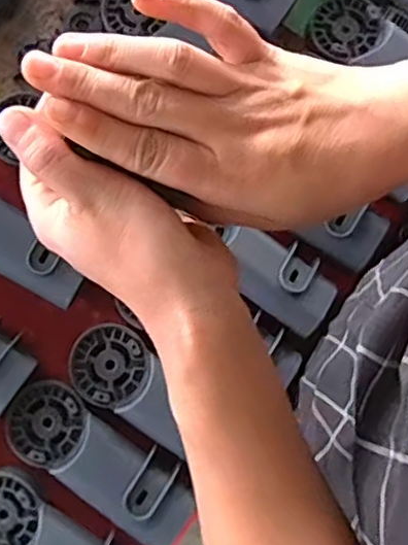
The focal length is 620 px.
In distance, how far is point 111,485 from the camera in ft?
1.649

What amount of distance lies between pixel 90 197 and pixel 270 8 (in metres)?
0.375

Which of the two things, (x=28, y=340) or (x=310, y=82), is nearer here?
(x=310, y=82)

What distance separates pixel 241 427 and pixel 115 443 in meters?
0.271

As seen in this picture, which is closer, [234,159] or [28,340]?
[234,159]

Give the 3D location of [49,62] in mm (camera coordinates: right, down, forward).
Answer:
(-60, -82, 228)

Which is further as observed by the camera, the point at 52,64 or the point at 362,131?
the point at 362,131

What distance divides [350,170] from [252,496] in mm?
138

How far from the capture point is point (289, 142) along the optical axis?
0.819 feet

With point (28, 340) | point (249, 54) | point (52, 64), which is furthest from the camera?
point (28, 340)

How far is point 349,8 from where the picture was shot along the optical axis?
1.834 feet

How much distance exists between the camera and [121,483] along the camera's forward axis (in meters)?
0.504

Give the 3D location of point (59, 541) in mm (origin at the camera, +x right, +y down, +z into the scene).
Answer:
(-111, 201, 488)

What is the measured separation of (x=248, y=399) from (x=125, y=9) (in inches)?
16.17

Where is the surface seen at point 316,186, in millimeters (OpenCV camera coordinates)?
(46, -36, 260)

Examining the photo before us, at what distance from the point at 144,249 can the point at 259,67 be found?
0.302ft

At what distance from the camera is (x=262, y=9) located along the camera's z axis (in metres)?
0.537

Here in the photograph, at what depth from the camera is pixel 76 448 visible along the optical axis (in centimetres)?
50.7

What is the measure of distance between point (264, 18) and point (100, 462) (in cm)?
40.4

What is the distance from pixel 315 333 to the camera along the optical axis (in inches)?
20.62

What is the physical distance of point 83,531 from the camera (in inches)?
19.67

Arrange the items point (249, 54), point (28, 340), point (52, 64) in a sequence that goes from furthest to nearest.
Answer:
point (28, 340) → point (249, 54) → point (52, 64)

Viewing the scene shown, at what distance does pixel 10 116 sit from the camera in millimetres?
242
